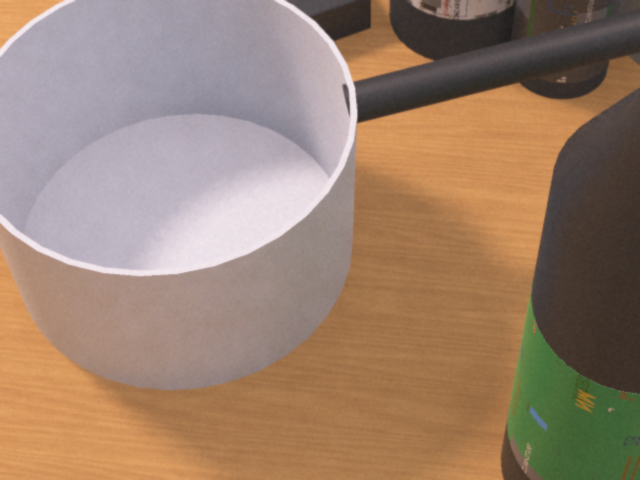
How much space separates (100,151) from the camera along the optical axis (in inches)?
32.46

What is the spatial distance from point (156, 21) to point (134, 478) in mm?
258

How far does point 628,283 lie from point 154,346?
0.929 ft

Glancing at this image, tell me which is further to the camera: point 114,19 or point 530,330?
point 114,19

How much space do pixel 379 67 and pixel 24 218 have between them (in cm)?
24.2

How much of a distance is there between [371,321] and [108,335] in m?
0.150

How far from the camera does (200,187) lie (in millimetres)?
807

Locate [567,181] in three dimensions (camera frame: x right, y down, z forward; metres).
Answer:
(0.092, -0.022, 0.505)

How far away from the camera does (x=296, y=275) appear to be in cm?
68.9

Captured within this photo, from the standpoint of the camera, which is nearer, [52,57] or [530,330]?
[530,330]

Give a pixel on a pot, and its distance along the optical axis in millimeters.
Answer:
(206, 173), 813 millimeters

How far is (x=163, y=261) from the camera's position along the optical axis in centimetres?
77.7

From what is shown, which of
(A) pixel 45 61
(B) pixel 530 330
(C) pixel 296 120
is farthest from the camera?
(C) pixel 296 120

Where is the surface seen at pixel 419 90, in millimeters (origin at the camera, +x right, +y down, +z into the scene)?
(51, -76, 697)

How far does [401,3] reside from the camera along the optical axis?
2.786ft

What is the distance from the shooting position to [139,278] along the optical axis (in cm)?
63.9

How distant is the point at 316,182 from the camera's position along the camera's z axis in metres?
0.807

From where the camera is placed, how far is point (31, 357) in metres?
0.747
